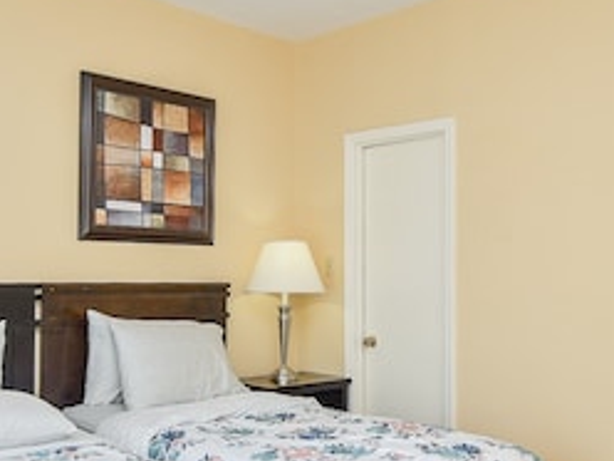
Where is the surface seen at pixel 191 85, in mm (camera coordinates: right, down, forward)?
(-601, -754, 4034)

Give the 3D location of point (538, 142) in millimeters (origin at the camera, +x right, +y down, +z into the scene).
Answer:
(1031, -388, 3406)

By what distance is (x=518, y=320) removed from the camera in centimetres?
343

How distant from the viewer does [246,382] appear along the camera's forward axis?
392 cm

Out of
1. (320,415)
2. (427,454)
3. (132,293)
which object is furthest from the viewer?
(132,293)

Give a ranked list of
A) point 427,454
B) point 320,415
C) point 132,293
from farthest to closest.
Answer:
1. point 132,293
2. point 320,415
3. point 427,454

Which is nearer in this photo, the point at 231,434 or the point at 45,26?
the point at 231,434

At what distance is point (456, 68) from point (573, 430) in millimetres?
1769

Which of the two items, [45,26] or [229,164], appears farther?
[229,164]

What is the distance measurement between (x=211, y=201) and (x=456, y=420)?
1.68 meters

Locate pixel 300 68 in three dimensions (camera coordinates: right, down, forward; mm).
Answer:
(-35, -956, 4564)

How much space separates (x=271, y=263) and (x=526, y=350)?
135cm

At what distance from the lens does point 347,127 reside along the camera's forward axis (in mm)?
4237

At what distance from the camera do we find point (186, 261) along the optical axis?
3.98m

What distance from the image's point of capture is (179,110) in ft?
12.9

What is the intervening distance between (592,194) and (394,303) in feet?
4.07

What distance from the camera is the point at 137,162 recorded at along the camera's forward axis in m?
3.77

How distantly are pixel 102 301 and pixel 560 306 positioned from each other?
206 cm

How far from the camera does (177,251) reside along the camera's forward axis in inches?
155

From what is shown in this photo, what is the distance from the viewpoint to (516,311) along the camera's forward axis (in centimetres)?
344

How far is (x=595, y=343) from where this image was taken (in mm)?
3168

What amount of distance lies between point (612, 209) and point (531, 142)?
49 centimetres

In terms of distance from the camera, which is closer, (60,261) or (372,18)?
(60,261)
